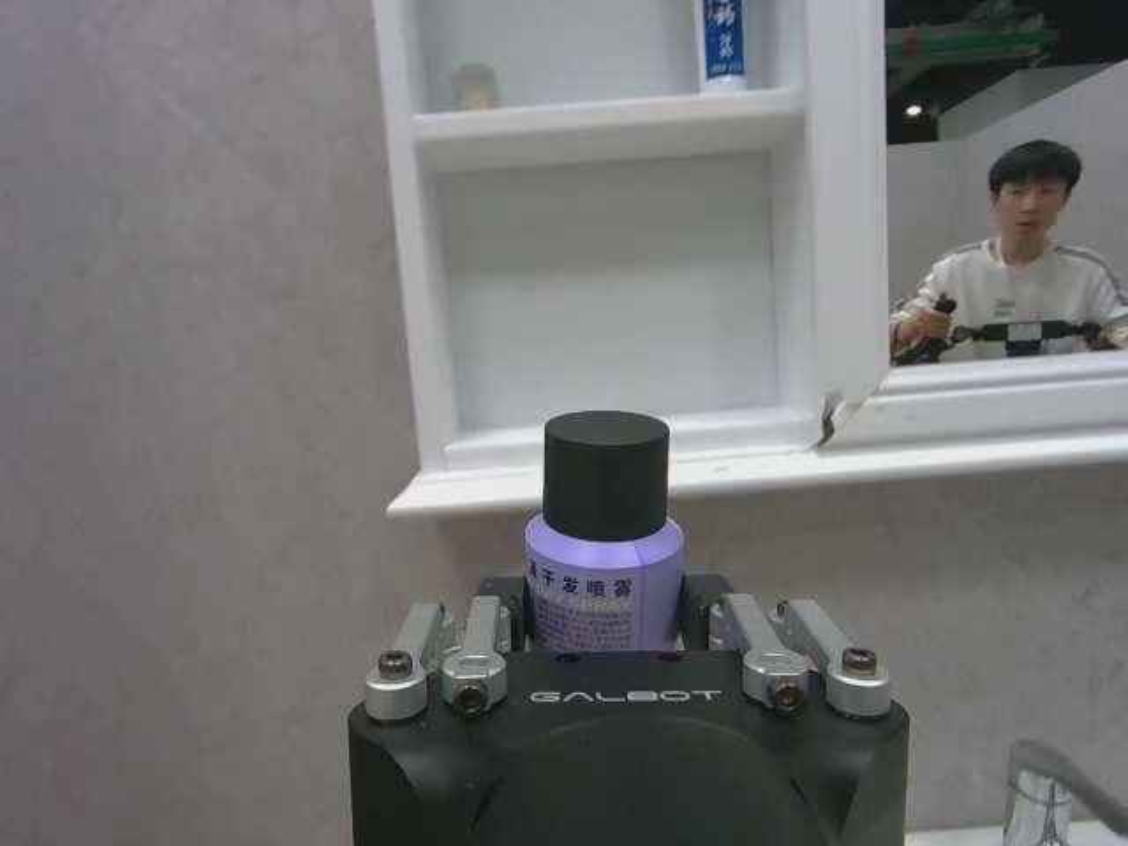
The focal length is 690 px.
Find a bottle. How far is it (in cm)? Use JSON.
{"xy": [723, 25], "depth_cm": 48.8}
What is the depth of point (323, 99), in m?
0.536
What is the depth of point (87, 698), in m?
0.594
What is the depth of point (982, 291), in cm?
50.9
